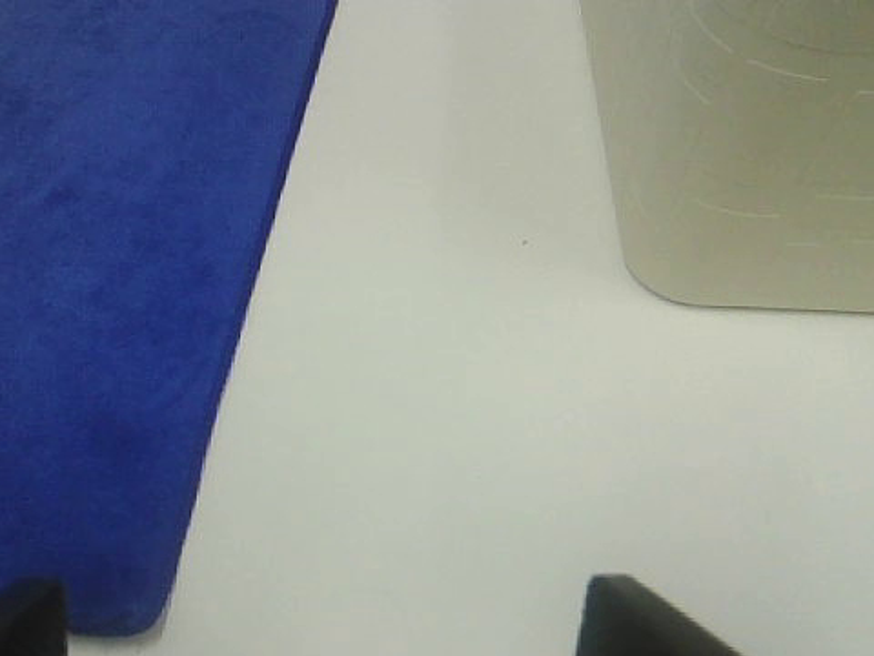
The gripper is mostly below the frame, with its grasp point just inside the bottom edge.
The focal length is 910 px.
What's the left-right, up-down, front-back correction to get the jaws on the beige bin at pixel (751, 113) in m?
right by 0.155, up by 0.053 and forward by 0.232
